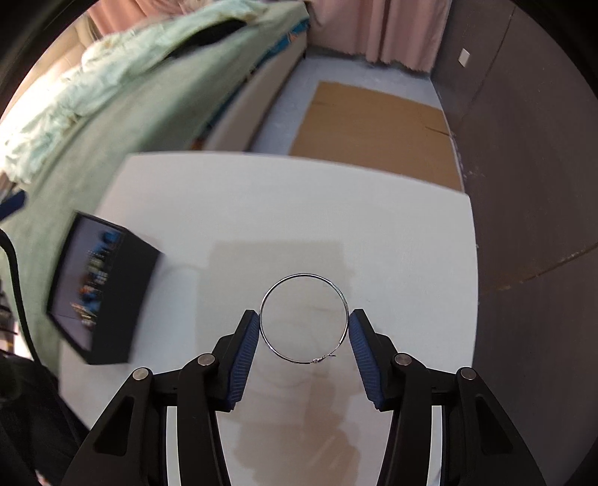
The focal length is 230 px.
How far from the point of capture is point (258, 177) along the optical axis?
8.38 inches

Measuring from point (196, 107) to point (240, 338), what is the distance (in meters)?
0.481

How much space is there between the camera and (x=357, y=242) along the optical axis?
186 millimetres

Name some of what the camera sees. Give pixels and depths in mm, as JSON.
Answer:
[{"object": "tabletop", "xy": [262, 209], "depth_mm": 201}]

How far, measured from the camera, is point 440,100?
0.886 m

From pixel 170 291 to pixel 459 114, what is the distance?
119.1 centimetres

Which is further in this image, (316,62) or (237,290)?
(316,62)

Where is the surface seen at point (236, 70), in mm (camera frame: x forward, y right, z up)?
(447, -174, 502)

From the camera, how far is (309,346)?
0.530 ft

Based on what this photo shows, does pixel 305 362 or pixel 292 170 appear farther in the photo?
pixel 292 170

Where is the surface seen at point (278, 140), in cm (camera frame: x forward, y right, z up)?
(80.9, -8.8, 45.8)

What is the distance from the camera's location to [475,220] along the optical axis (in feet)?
1.992

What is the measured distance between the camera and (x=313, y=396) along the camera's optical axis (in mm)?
149

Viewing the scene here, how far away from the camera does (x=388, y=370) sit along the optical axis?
70mm

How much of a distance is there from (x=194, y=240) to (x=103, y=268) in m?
0.099

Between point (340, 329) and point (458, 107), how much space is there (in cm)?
114.6

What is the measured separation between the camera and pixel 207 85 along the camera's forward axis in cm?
36.9

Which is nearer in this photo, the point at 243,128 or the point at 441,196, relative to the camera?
the point at 441,196
